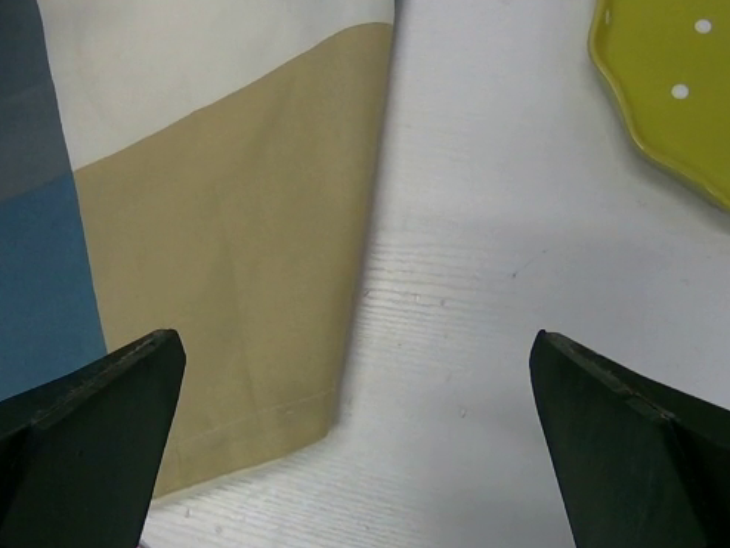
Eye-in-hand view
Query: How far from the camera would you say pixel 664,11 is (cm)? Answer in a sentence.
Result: Seen from the camera, pixel 664,11 lies at a depth of 28 centimetres.
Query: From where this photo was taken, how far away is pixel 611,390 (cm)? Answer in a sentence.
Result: Looking through the camera, pixel 611,390 is about 10 centimetres away.
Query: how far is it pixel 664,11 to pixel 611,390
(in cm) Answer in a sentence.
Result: As the crow flies, pixel 664,11 to pixel 611,390 is 25 centimetres.
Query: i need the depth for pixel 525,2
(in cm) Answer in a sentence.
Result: In this image, the depth of pixel 525,2 is roughly 29 centimetres.
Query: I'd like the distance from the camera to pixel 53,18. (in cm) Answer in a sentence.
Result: The depth of pixel 53,18 is 32 centimetres.
